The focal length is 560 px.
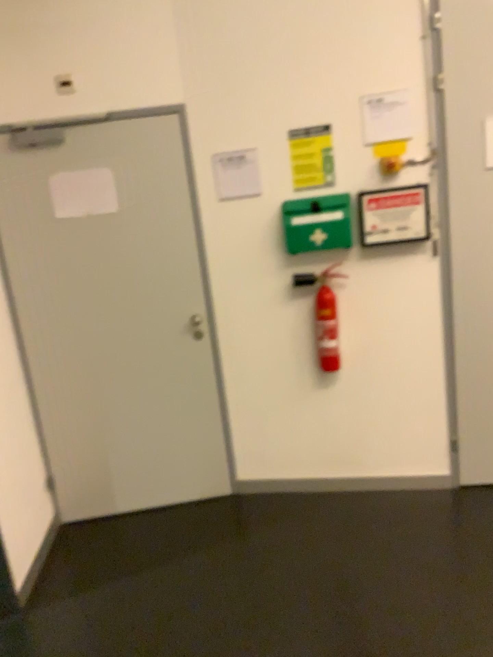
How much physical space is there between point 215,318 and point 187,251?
1.20 ft

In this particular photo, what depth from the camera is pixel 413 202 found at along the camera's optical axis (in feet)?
8.38

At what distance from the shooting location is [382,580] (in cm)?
228

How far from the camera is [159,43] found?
2.57 meters

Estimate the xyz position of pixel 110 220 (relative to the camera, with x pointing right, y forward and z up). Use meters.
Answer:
(-0.65, 2.70, 0.49)

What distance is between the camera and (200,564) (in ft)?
8.27

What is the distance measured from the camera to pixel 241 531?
2.73m

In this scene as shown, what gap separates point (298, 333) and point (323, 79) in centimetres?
120

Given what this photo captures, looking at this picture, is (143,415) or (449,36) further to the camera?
(143,415)

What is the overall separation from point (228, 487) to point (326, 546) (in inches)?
28.0

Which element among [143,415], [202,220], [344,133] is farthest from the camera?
[143,415]

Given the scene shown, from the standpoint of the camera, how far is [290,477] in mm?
3027

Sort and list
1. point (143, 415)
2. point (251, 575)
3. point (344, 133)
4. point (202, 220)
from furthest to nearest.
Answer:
point (143, 415) → point (202, 220) → point (344, 133) → point (251, 575)

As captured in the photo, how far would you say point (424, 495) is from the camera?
2848mm

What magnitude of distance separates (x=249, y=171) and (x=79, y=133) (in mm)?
810

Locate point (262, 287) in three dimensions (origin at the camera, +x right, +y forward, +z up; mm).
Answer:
(83, 2787, 169)

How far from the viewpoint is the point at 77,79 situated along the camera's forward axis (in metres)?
2.56

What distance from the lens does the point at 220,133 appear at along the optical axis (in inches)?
104

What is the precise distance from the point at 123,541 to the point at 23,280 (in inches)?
54.3

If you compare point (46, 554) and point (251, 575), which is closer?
point (251, 575)

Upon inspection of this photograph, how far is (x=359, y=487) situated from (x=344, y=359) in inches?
28.3

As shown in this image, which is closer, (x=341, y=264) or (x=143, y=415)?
(x=341, y=264)

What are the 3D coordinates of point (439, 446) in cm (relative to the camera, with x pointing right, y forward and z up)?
(99, 286, -64)
